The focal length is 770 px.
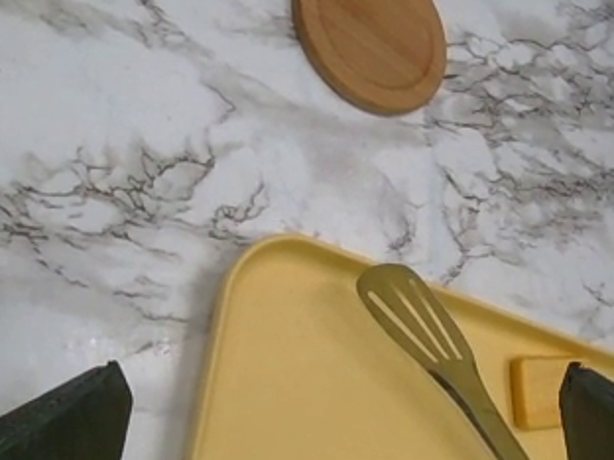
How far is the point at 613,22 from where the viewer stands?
0.52 metres

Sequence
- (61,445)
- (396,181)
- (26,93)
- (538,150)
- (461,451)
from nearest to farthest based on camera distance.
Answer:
(61,445) < (26,93) < (461,451) < (396,181) < (538,150)

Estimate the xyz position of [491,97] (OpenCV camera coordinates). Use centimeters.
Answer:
(10.3, -7.4, 42.9)

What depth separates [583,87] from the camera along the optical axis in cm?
47.9

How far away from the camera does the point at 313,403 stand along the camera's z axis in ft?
1.04

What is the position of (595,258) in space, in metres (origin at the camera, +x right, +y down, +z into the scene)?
(0.170, 0.017, 0.442)

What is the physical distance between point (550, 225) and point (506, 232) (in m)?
0.04

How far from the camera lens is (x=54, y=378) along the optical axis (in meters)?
0.27

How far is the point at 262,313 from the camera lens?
315 millimetres

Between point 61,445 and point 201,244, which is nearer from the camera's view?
point 61,445

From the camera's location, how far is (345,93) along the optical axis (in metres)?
0.37

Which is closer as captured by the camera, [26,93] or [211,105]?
[26,93]

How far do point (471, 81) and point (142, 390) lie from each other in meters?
0.25

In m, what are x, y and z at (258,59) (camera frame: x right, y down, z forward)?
(-0.021, -0.075, 0.352)

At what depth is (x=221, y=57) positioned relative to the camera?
1.121ft

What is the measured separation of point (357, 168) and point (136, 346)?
13.7cm

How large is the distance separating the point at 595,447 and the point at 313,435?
0.663 ft

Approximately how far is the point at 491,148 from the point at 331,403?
0.582 ft

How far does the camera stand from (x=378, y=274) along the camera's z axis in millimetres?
333

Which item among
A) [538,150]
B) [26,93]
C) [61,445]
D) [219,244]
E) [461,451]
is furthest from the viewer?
[538,150]

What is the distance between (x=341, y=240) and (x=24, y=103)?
0.459 feet

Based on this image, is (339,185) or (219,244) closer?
(219,244)

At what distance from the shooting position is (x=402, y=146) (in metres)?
0.38
